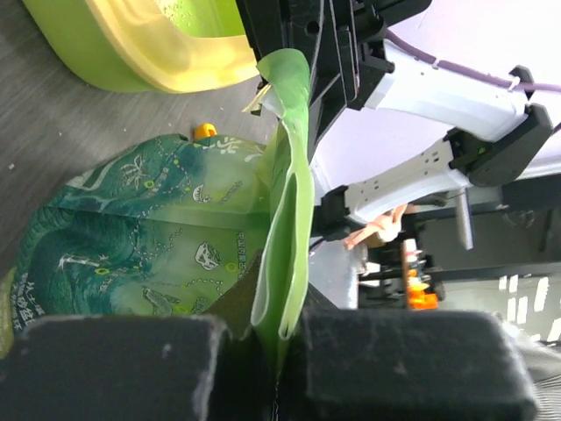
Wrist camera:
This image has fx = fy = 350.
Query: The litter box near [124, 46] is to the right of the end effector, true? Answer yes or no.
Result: no
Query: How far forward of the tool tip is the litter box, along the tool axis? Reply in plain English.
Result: About 16.3 cm, forward only.
